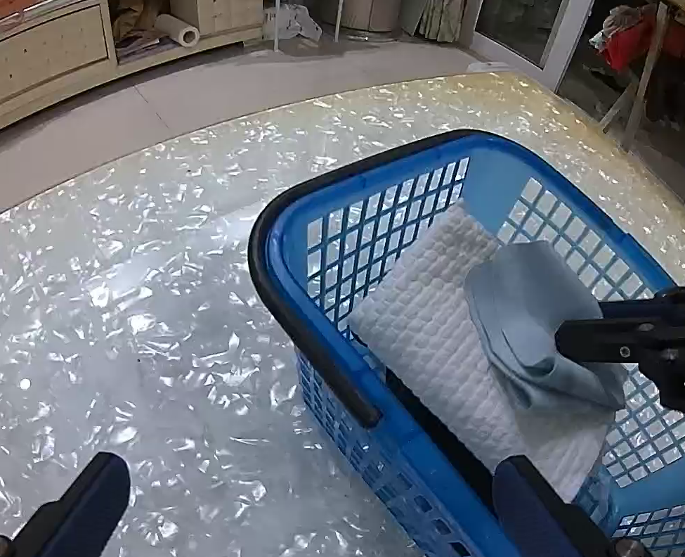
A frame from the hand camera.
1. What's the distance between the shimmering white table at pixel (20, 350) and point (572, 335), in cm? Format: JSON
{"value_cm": 33.3}
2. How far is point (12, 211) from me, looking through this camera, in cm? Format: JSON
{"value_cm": 31.9}
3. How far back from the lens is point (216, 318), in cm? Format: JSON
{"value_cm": 28.1}
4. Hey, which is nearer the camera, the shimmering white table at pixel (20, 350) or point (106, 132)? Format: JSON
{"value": "shimmering white table at pixel (20, 350)"}
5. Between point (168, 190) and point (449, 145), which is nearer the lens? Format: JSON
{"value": "point (449, 145)"}
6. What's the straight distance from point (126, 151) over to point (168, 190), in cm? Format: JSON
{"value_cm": 87.8}
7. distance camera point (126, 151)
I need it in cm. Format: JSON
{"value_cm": 105.8}
